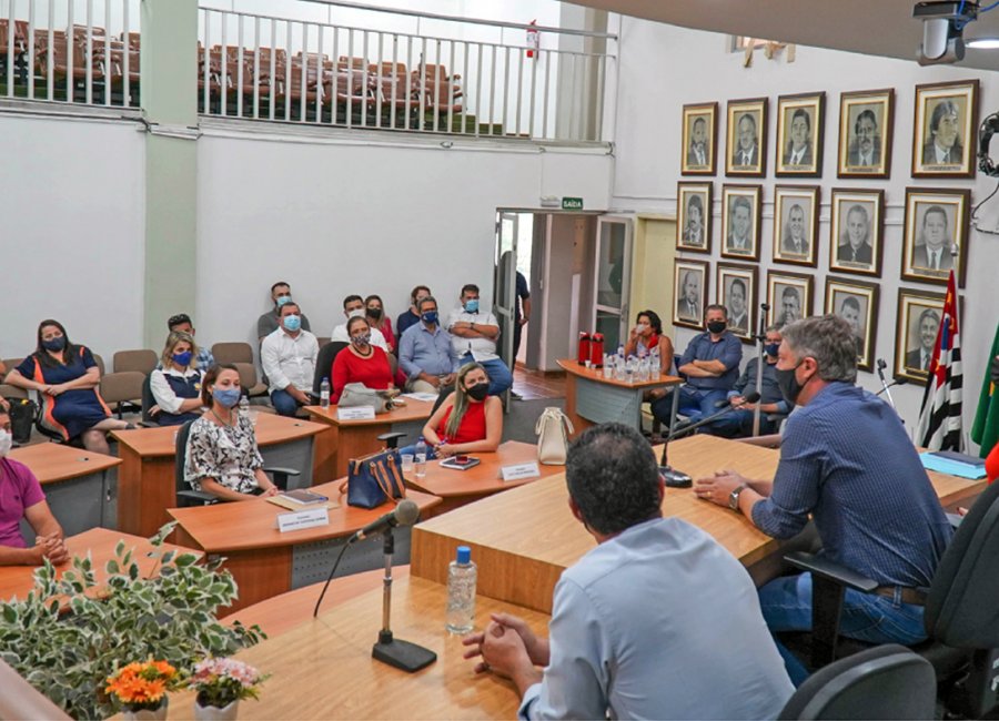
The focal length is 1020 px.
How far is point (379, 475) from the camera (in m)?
4.74
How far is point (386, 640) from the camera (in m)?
2.56
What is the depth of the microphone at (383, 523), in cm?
252.9
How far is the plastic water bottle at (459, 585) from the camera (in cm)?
274.0
